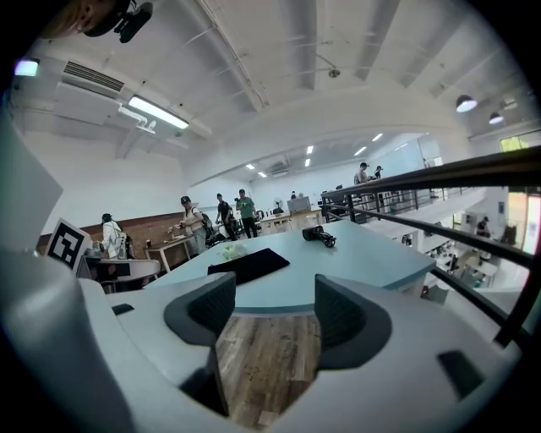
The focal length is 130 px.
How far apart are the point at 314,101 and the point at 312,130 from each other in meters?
0.78

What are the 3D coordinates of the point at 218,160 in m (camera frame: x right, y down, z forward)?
(-1.388, -1.393, 2.976)

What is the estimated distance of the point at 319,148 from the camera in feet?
15.66

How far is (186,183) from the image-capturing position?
327.4 centimetres

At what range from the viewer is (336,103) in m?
2.20

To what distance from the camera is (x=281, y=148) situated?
262.5 centimetres

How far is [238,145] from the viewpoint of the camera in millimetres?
2818

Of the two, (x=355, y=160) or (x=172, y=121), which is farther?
(x=355, y=160)

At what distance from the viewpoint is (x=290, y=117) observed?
2477 millimetres

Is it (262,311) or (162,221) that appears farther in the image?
(162,221)

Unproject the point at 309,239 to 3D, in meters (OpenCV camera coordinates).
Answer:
(0.210, 0.143, 0.702)

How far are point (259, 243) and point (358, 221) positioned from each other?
289.1cm

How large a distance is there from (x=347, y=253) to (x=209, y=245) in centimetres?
383.1

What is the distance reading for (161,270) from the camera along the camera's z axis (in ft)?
7.46

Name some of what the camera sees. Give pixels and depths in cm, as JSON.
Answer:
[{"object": "hair dryer", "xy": [314, 235], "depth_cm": 68.5}, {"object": "cloth bag", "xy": [252, 265], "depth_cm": 54.6}]

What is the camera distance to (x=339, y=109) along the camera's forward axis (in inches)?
87.20

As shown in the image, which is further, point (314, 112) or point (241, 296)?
point (314, 112)

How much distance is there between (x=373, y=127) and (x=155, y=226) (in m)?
5.56
